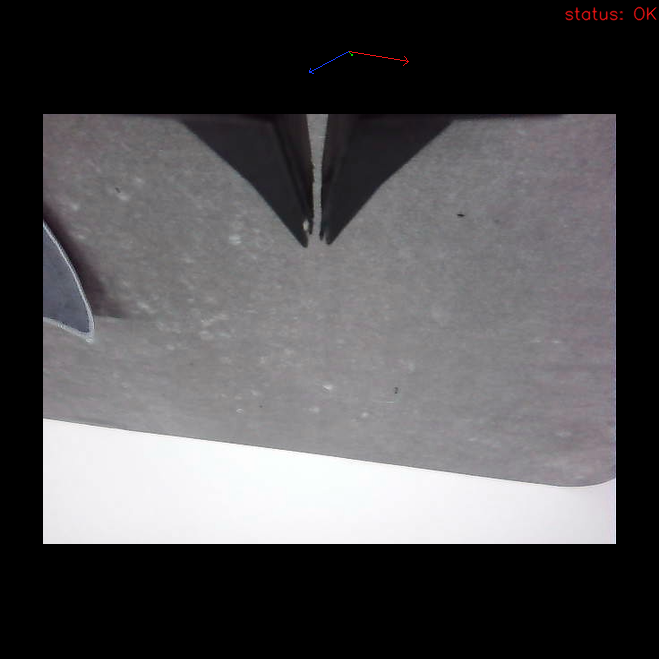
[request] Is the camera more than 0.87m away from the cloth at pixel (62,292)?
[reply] no
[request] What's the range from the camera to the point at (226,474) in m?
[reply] Roughly 0.69m from the viewpoint.
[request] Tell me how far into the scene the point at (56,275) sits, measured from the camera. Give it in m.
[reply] Somewhere near 0.36m.
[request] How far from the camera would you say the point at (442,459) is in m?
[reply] About 0.63m from the camera.
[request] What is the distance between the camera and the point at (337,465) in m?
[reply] 0.70m.
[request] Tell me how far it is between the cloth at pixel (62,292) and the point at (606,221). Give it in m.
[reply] Estimated: 0.43m.
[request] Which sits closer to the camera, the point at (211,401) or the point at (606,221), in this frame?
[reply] The point at (606,221), by the look of it.
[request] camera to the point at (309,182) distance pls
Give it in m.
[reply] About 0.10m from the camera.
